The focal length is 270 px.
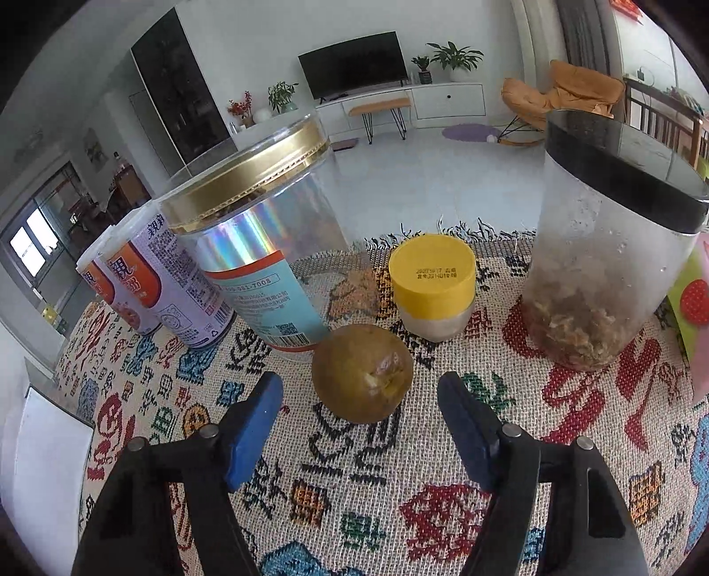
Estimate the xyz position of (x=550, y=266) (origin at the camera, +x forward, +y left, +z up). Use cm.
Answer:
(11.2, -9.7, 2.0)

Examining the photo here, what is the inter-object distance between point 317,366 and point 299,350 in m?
0.038

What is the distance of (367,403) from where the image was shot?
0.366 ft

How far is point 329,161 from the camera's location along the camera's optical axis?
110mm

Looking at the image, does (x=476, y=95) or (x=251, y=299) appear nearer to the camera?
(x=251, y=299)

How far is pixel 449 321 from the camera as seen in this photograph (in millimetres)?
134

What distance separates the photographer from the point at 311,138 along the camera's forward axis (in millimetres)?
94

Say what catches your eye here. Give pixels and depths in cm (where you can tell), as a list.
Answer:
- gold-lidded jar (257, 248): 10.2 cm
- green-brown fruit (363, 373): 11.0 cm
- small yellow-capped jar (433, 286): 12.3 cm
- black-lidded clear jar (611, 266)

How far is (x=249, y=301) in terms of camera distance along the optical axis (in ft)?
0.407

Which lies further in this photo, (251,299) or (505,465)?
(251,299)

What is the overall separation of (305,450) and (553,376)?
0.142 metres

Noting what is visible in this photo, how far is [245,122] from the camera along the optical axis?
2.170m

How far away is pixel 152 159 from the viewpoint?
9.065ft

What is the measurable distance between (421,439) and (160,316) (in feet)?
0.637

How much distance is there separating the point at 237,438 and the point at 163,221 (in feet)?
0.506

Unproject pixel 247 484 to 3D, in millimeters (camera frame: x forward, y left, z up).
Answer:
(123, 64, -104)

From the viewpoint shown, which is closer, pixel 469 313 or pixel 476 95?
pixel 469 313

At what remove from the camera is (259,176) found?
0.285 ft
